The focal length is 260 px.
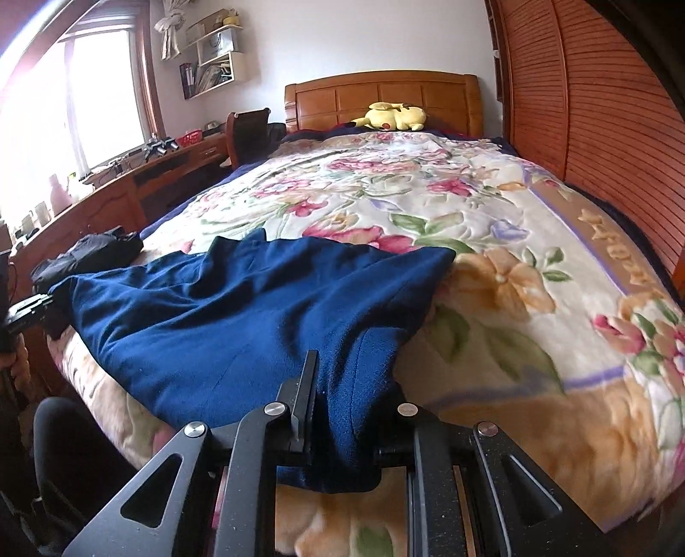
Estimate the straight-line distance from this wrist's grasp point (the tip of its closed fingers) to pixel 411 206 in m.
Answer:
0.455

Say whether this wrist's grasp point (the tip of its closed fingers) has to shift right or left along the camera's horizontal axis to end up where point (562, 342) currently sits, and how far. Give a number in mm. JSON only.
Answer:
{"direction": "right", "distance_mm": 215}

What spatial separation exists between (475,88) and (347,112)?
0.936 meters

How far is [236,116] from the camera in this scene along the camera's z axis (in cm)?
110.7

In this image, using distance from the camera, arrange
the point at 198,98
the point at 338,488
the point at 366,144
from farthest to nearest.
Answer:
the point at 198,98
the point at 366,144
the point at 338,488

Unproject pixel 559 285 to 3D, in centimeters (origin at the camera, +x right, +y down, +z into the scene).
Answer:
(28.3, -0.9, 25.4)

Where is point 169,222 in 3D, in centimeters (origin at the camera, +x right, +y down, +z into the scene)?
(-55.0, -22.3, 69.6)

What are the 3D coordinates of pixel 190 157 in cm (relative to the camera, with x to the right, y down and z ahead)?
(-100.1, -89.4, 137.5)

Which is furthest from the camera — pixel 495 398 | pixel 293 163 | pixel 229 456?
pixel 293 163

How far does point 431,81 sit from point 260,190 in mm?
1482

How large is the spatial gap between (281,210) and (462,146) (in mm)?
1093

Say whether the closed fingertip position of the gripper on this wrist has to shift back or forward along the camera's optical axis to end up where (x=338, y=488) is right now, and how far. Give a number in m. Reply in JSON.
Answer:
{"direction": "back", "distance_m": 0.044}

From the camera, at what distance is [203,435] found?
0.207 feet

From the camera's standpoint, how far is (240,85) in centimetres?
158.2

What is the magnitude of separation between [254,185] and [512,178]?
2.677 ft

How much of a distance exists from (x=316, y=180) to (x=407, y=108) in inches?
42.85

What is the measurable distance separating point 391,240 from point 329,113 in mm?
1666

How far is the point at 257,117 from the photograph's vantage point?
4.281 feet

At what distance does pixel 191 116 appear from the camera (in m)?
1.611

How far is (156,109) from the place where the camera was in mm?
1248

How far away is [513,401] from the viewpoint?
144 millimetres

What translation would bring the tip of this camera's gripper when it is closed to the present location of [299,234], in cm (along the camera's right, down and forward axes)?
(-7.7, -14.0, 33.7)

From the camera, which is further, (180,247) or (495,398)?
(180,247)

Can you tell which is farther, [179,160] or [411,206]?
[179,160]

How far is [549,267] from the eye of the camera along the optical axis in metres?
0.283

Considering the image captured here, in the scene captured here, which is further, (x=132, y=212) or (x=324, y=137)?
(x=324, y=137)

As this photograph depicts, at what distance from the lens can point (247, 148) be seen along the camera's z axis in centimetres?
133.5
